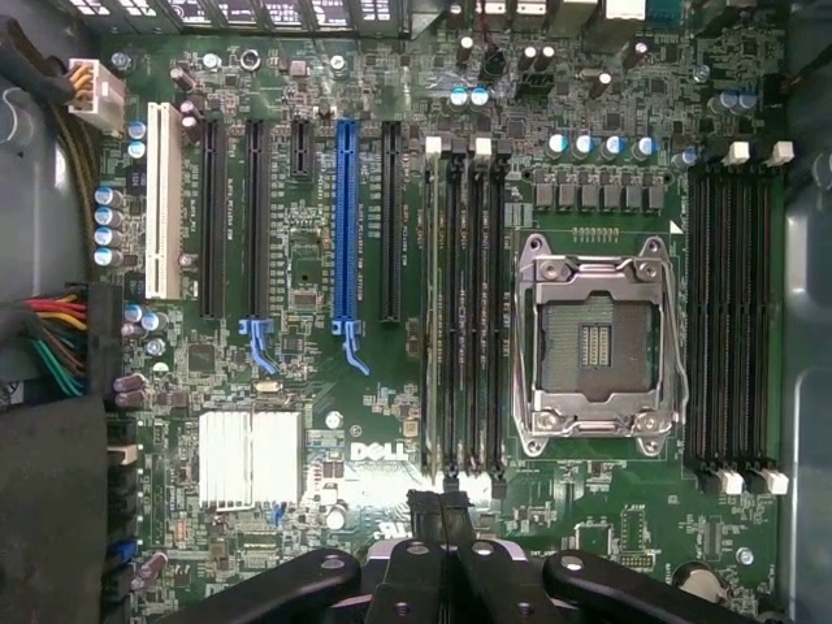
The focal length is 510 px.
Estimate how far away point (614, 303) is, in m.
0.238
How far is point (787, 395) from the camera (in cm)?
23.9
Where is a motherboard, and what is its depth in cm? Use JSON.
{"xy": [469, 256], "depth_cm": 23.9}
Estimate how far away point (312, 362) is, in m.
0.239
